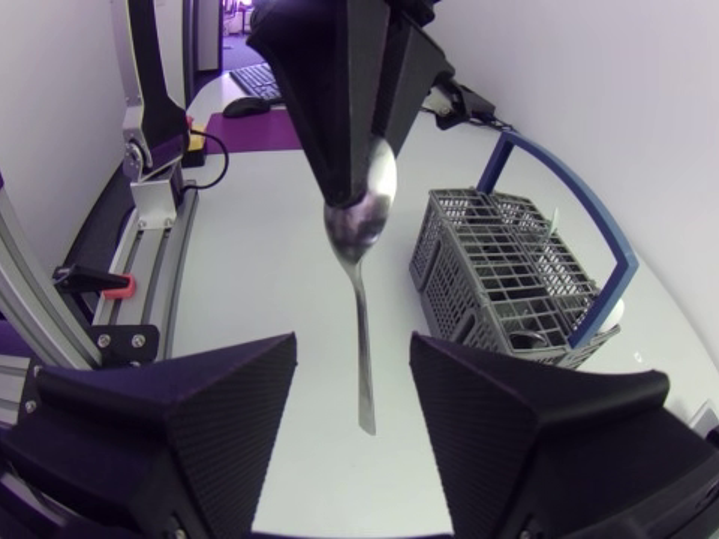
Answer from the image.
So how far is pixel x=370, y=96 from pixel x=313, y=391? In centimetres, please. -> 28.1 cm
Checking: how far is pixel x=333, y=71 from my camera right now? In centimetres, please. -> 10.1 cm
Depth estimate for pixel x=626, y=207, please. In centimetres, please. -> 61.2 cm
